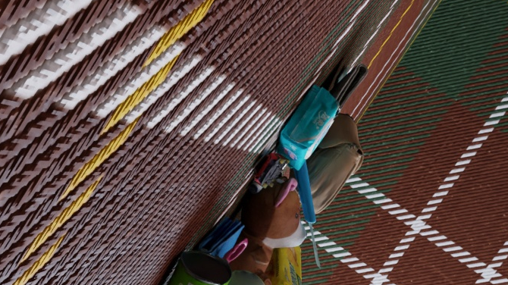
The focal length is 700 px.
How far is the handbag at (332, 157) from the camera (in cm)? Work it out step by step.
Opposite edges: (346, 114), (317, 213)
Actual span across the line of sight ≈ 17.9 cm
Apparent span = √((346 − 317)² + (213 − 114)²) = 103 px
Distance from the camera = focal length × actual span ÷ apparent span = 700 × 17.9 ÷ 103 = 121.7 cm
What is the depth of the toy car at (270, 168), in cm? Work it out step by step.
Opposite edges: (280, 155), (260, 189)
Actual span across the line of sight ≈ 5.6 cm
Apparent span = √((280 − 260)² + (189 − 155)²) = 39 px
Distance from the camera = focal length × actual span ÷ apparent span = 700 × 5.6 ÷ 39 = 100.5 cm
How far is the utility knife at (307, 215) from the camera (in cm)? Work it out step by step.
Opposite edges: (300, 167), (318, 268)
Actual span across the line of sight ≈ 16.2 cm
Apparent span = √((318 − 300)² + (268 − 167)²) = 103 px
Distance from the camera = focal length × actual span ÷ apparent span = 700 × 16.2 ÷ 103 = 110.1 cm
